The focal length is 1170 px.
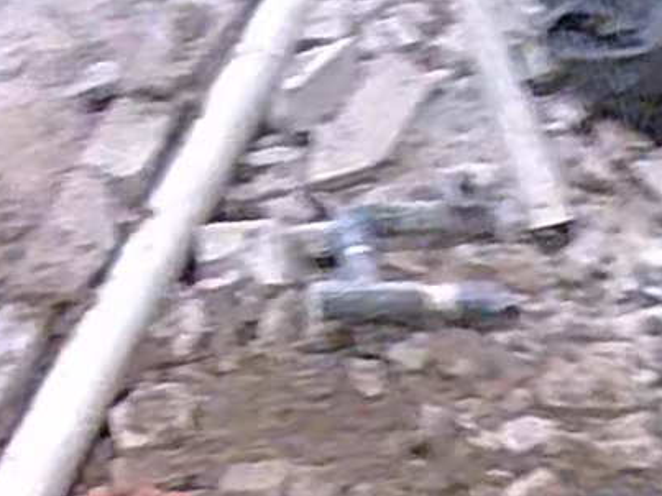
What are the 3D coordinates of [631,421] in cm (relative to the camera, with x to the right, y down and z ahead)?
(22.4, 13.0, 85.5)

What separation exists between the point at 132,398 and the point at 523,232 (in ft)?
1.144

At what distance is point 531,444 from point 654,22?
17.40 inches

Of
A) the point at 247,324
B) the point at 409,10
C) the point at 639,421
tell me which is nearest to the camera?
the point at 639,421

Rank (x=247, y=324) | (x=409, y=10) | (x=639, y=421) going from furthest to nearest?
(x=409, y=10), (x=247, y=324), (x=639, y=421)

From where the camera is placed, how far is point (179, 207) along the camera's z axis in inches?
40.50

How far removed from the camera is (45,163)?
1126mm

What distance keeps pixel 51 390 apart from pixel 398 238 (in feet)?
0.998

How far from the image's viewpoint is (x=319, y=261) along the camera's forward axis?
3.285 ft

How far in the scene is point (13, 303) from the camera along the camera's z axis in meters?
0.975

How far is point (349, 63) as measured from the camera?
116.7 centimetres

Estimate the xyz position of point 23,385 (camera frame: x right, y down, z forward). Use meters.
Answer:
(-0.223, 0.101, 0.898)

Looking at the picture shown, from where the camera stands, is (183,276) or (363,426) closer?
(363,426)

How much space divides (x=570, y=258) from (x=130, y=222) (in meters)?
0.370

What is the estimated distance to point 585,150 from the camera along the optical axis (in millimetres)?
1057

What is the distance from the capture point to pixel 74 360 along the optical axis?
36.49 inches

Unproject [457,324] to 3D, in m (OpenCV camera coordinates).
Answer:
(0.101, 0.061, 0.933)

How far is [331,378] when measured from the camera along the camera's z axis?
917 mm

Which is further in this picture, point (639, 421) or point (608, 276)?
point (608, 276)

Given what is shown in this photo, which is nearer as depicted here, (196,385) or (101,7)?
(196,385)

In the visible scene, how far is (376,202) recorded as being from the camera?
1047 millimetres

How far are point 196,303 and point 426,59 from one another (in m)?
0.374

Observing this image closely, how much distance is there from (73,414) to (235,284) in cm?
16.8
